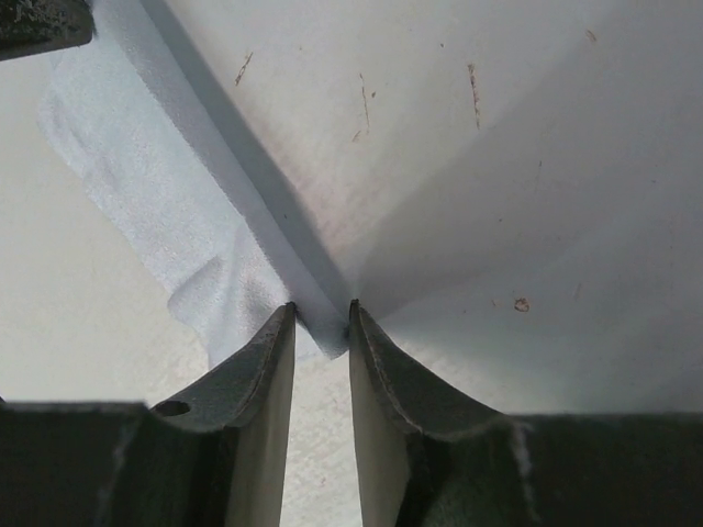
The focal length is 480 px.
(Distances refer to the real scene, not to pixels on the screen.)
What's the as-the-crow-flies distance from the spot at pixel (31, 492) to the spot at pixel (501, 69)? No need to be exact. Answer: 12cm.
How far does the camera sit from the spot at pixel (374, 143)? No need to be exact. Answer: 13cm.
Give the depth of the spot at pixel (618, 388) relative to the camera. No need to be exact. Answer: 13cm.
Give the 3D distance separating the spot at pixel (138, 291) and the spot at pixel (171, 280). No need to be exact. Answer: 2cm.
Taking the spot at pixel (31, 492) as the closer one, how much farther is the spot at pixel (138, 291)? No need to be exact. Answer: 16cm.
